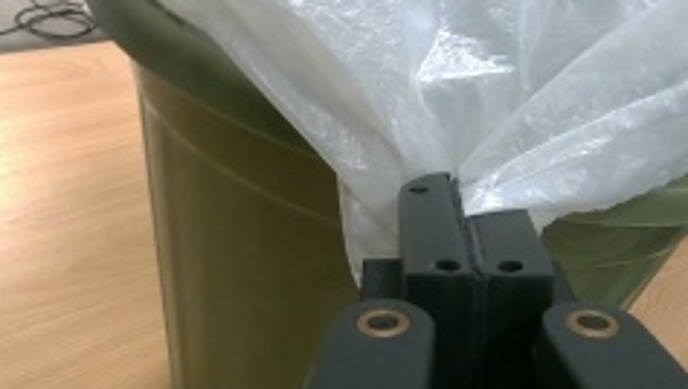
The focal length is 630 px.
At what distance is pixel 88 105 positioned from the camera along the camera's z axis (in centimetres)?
51.0

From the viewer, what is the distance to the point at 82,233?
38.4 cm

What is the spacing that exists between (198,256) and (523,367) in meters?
0.12

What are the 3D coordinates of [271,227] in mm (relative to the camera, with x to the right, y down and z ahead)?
(-18, 9, 160)

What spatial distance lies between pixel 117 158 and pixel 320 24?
36.6 centimetres

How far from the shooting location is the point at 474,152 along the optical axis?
12.0 centimetres

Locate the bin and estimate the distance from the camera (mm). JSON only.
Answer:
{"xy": [236, 277], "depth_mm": 176}

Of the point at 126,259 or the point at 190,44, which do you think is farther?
the point at 126,259

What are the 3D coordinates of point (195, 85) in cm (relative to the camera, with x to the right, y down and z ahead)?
(-3.0, -2.2, 13.6)

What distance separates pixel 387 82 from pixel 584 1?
4.7 cm

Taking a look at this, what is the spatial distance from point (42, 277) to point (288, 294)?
9.09 inches

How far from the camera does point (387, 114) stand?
0.12 metres

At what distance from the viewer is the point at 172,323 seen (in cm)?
22.4

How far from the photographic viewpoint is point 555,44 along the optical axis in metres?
0.13

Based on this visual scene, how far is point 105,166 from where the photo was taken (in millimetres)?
445

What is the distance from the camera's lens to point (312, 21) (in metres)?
0.12

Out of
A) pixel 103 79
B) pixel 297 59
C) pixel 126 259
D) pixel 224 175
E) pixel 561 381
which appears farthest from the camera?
pixel 103 79

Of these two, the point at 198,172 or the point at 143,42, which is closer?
the point at 143,42
